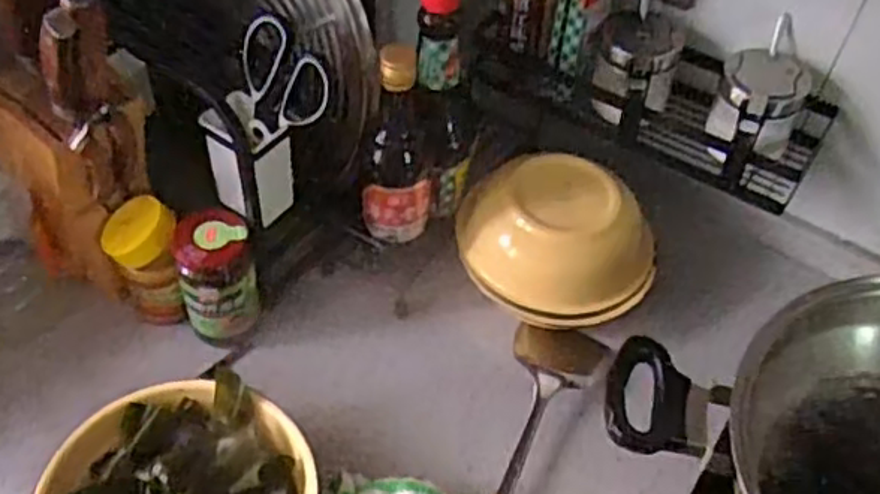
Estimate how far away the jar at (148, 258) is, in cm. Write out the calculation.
Edge pixels: (141, 194), (153, 323)
Real span ~ 11.9 cm
Span in pixels = sqrt((153 - 141)**2 + (323 - 194)**2) = 130 px
Focal length ~ 850 px
Depth = focal length * real span / span in pixels = 850 * 11.9 / 130 = 77.8 cm
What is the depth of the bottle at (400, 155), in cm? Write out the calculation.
Edge pixels: (410, 45), (391, 242)
Real span ~ 17.1 cm
Span in pixels = sqrt((410 - 391)**2 + (242 - 45)**2) = 198 px
Depth = focal length * real span / span in pixels = 850 * 17.1 / 198 = 73.4 cm
